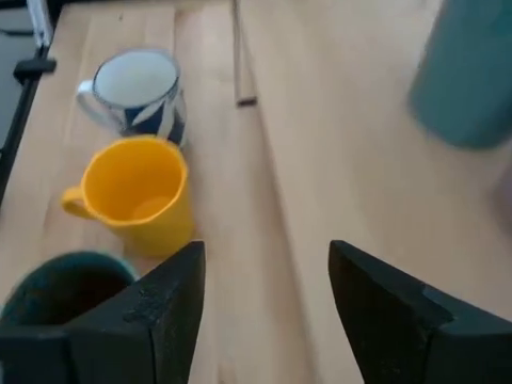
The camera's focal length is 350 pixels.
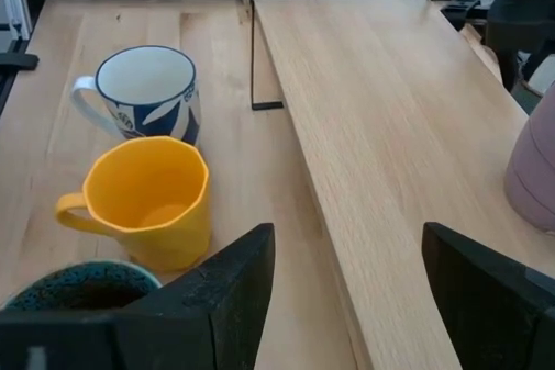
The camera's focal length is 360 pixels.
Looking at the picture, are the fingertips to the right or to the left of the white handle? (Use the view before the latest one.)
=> right
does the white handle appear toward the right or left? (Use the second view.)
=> left
